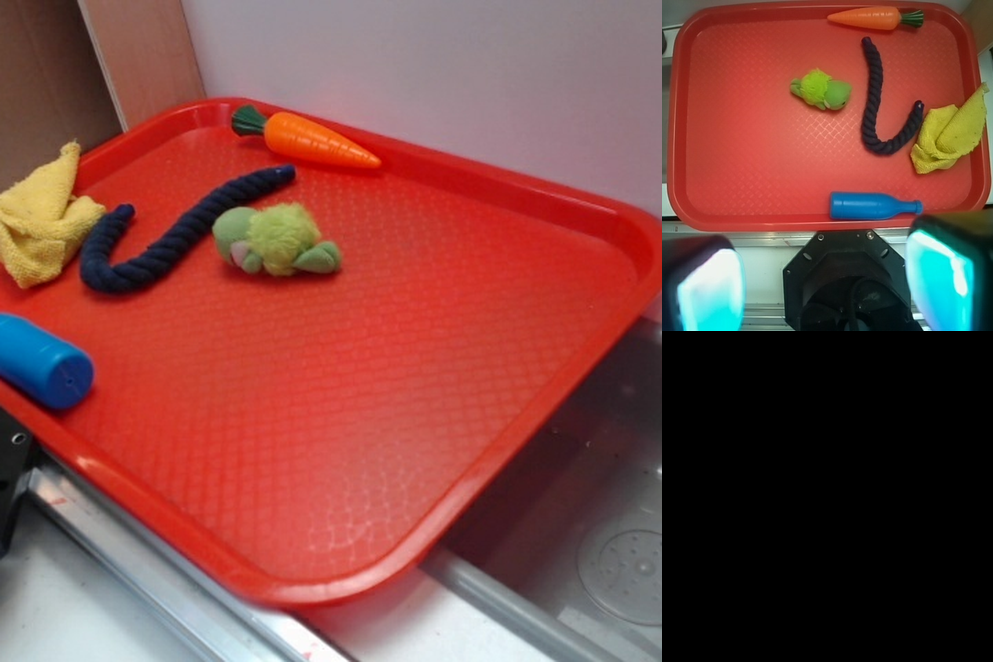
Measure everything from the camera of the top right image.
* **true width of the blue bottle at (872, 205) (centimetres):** 3.1
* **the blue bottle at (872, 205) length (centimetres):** 11.3
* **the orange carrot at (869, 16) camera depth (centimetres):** 29.0
